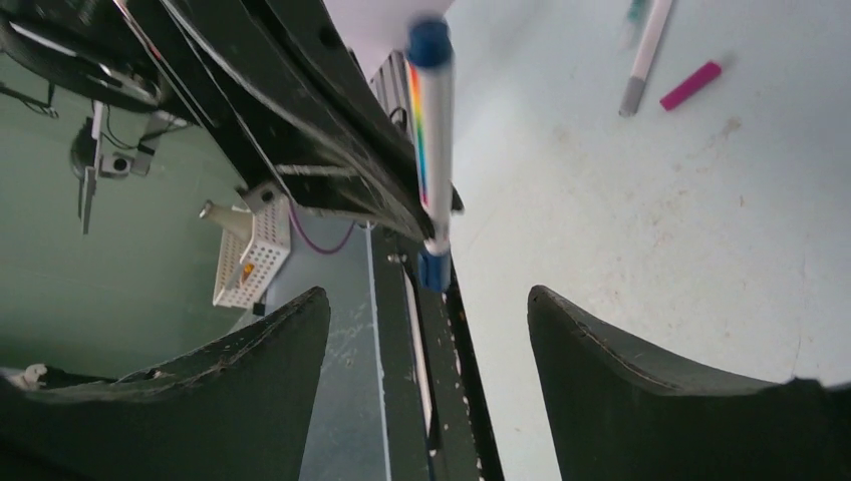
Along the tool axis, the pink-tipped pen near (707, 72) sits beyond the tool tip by two hundred three millimetres.
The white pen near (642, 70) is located three hundred twelve millimetres from the end effector's fingertips.
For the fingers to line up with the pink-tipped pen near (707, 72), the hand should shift one hundred ninety-eight millimetres right.
